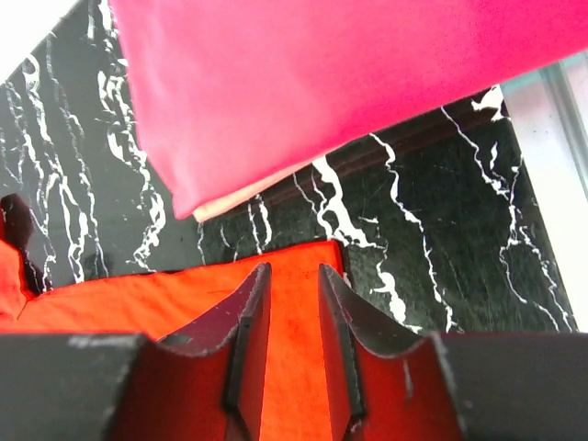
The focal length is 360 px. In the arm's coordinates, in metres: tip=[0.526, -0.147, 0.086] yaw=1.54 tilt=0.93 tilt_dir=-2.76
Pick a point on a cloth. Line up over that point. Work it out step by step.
Cloth: pixel (250, 87)
Going straight down, the gripper lands at: (352, 252)
Offset right in the picture ≈ -0.028 m
Offset up in the picture ≈ 0.082 m
Picture right, in the arm's axes = (cos(yaw), sin(yaw)) = (cos(1.54), sin(1.54)) = (0.031, 1.000)
Picture up, in the arm's axes = (-sin(yaw), cos(yaw)) = (-1.000, 0.031)
Move = offset right × picture right + offset up × picture up = -0.028 × (0.031, 1.000) + 0.082 × (-1.000, 0.031) = (-0.083, -0.025) m
Goal = tip + move = (0.526, -0.147) + (-0.083, -0.025) = (0.443, -0.172) m
Distance to move = √((-0.083)² + (-0.025)²) = 0.087 m
Lined up before moving (within 0.02 m)? 0.087 ≥ 0.02, so no
